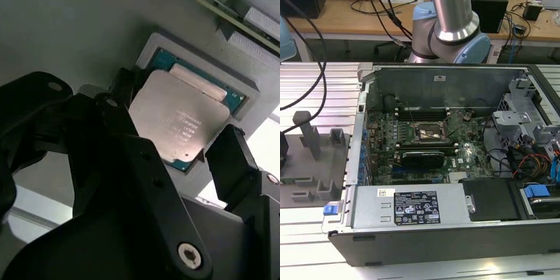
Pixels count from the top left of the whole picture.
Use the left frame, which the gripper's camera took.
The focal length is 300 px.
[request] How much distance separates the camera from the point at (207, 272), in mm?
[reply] It's 61 millimeters away.
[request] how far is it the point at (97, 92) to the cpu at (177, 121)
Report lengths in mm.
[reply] I'd say 41 millimeters.
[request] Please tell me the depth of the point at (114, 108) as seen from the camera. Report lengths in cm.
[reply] The camera is 11.0 centimeters from the point at (114, 108).
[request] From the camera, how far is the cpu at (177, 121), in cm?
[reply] About 14.2 centimeters from the camera.
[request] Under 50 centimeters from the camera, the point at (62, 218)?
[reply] Yes
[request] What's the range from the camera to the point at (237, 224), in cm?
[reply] Close to 8.8 centimeters.
